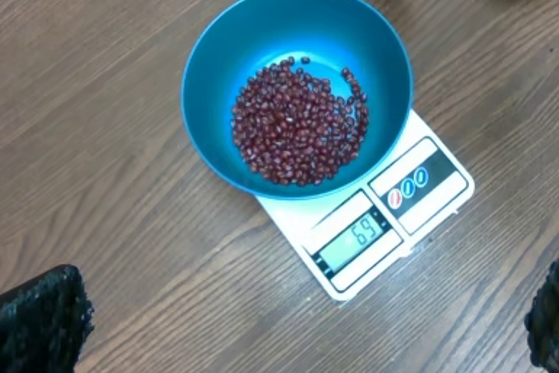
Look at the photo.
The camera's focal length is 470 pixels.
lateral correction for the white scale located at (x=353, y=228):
Right.
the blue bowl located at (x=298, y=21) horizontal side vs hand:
Left.
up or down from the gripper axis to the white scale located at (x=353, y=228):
Down.
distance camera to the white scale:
38.6 centimeters.
